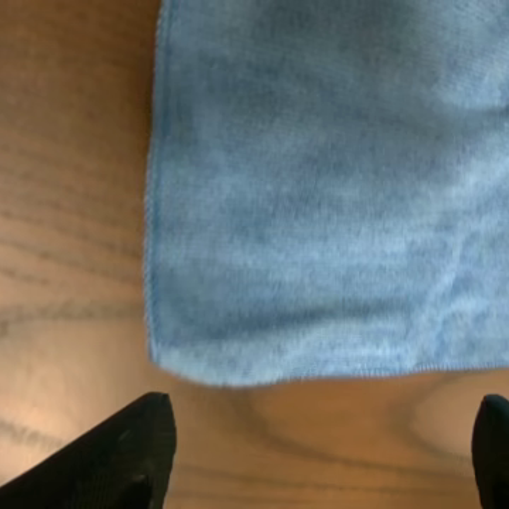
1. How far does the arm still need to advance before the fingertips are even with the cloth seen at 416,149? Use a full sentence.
The forward offset of the cloth seen at 416,149 from the gripper's fingertips along the gripper's axis is 13.5 centimetres.
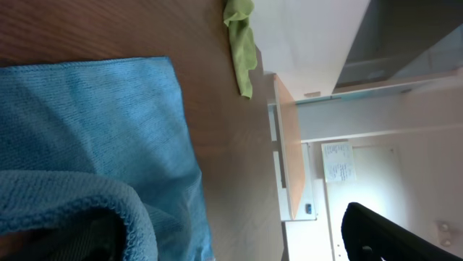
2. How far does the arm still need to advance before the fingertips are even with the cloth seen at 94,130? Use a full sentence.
The forward offset of the cloth seen at 94,130 from the gripper's fingertips along the gripper's axis is 9.4 centimetres.
